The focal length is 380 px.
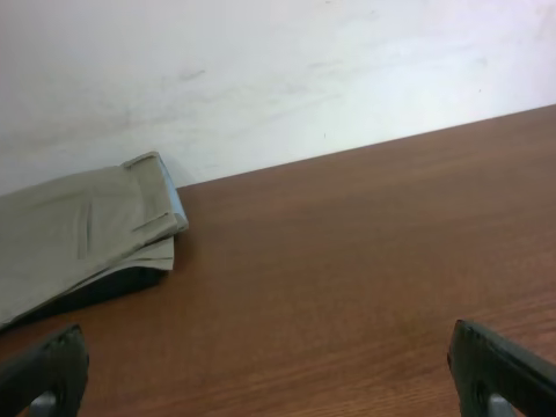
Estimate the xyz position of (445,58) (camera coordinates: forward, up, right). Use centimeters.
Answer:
(58.2, 23.2, 25.8)

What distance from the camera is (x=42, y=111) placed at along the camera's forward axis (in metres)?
0.540

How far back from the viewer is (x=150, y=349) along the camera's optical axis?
1.080ft

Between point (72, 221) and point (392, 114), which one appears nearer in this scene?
point (72, 221)

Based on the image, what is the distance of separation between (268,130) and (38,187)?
1.125 ft

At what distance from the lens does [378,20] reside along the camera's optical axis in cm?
54.3

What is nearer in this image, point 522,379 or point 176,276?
point 522,379

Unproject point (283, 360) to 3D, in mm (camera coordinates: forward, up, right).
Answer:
(297, -121, 4)

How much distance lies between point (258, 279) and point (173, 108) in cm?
31.7

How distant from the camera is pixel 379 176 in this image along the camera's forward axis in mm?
533

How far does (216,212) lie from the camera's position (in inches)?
20.72

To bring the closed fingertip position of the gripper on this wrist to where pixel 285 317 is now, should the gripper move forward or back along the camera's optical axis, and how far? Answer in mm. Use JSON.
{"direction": "forward", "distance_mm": 240}

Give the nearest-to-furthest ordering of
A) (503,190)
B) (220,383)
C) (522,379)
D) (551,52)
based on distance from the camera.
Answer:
(522,379) → (220,383) → (503,190) → (551,52)

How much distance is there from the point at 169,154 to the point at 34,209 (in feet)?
0.674

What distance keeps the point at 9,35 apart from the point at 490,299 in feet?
2.103

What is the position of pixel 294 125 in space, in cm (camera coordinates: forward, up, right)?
(60.2, 13.2, 2.6)

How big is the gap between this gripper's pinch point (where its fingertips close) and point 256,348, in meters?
0.232

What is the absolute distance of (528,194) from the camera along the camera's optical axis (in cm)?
43.3

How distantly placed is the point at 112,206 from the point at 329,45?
0.377 m

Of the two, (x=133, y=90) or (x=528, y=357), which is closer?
(x=528, y=357)

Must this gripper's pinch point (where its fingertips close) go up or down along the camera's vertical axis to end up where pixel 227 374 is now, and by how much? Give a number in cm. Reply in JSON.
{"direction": "down", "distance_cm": 9.7}

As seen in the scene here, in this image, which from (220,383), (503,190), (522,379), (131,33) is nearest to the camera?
(522,379)

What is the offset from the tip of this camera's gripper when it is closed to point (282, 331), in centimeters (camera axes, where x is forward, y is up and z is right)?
(22.7, -7.2, 0.6)

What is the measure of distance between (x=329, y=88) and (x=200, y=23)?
0.209m

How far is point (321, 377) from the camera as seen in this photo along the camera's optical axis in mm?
278

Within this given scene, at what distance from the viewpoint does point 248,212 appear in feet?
1.674

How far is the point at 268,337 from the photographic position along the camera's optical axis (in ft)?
1.047
